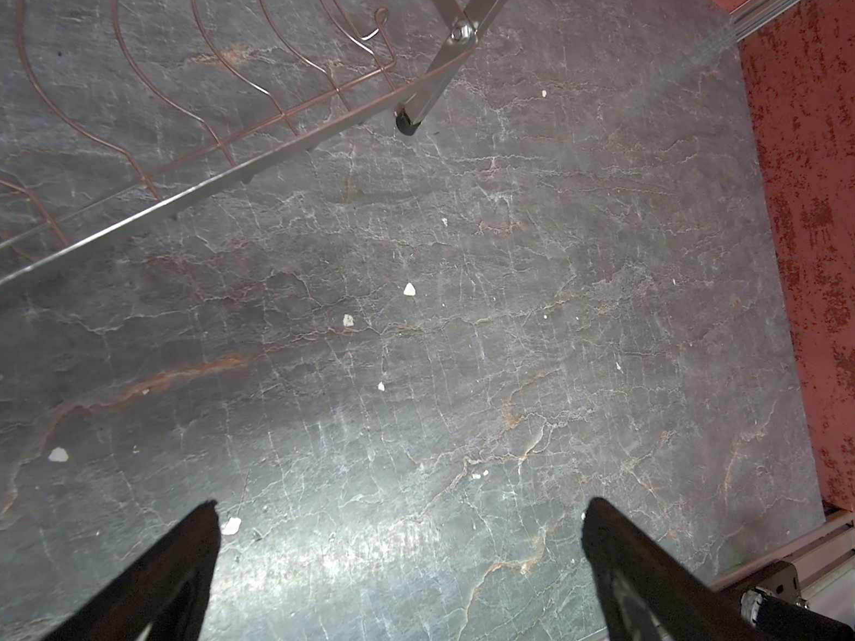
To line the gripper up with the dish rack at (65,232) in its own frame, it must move 42mm up.
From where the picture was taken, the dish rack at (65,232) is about 171mm away.
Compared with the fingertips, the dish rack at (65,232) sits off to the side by 154mm left.
